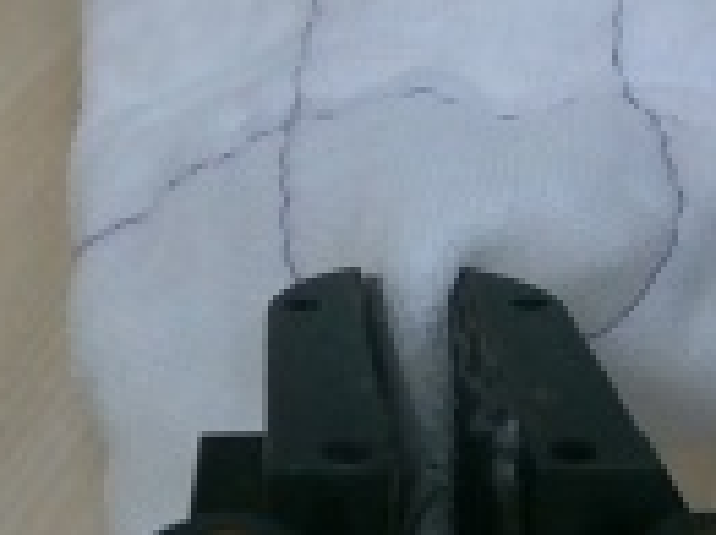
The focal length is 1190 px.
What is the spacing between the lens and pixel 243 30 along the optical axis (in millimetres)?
172

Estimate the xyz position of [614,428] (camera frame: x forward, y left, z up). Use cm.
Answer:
(8.3, -1.8, -1.1)

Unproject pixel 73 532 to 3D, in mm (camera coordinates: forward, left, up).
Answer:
(171, 42, -39)

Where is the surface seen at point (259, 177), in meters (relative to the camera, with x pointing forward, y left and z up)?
(0.149, 0.013, 0.011)

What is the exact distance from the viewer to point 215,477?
0.286 feet

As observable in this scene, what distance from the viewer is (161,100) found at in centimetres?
17.0

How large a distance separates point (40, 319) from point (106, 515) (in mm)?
38

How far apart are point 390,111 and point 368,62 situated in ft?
0.05

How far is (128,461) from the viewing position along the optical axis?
0.15m

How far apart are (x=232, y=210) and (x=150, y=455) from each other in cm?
3.2

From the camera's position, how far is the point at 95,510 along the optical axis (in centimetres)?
17.4

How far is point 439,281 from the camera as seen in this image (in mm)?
122

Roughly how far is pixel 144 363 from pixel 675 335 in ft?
0.21

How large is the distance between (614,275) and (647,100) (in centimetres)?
2.8

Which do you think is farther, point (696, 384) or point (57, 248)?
point (57, 248)

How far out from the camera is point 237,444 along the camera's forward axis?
9.1 centimetres

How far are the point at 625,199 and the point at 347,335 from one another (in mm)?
45

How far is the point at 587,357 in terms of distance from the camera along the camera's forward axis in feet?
0.31

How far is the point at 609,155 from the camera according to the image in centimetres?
13.3
